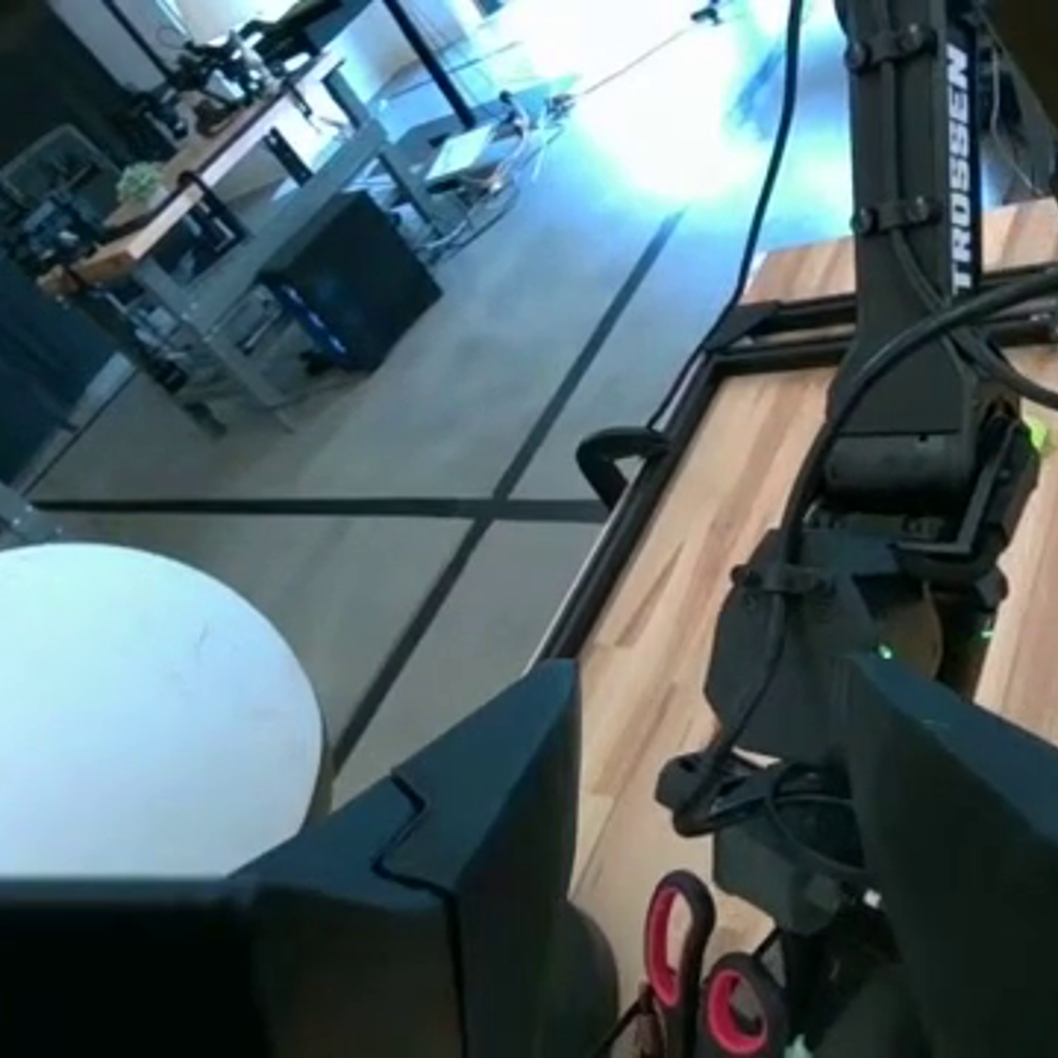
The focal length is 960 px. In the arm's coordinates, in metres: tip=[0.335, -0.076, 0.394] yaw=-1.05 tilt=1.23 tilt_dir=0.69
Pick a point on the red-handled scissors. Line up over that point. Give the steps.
Red-handled scissors: pixel (715, 1012)
Spot straight below the gripper: below the image
Gap right in the image ≈ -0.113 m
Gap up in the image ≈ 0.089 m
Image right, in the arm's axes = (cos(yaw), sin(yaw)) = (cos(-1.05), sin(-1.05)) = (0.498, -0.867)
Image up, in the arm's axes = (-sin(yaw), cos(yaw)) = (0.867, 0.498)
Move = gap right × image right + gap up × image up = -0.113 × (0.498, -0.867) + 0.089 × (0.867, 0.498) = (0.021, 0.142) m
Target = tip + move = (0.335, -0.076) + (0.021, 0.142) = (0.356, 0.066) m
Length of the move = √(0.021² + 0.142²) = 0.144 m
Lined up to begin with (within 0.02 m)? 0.144 ≥ 0.02, so no
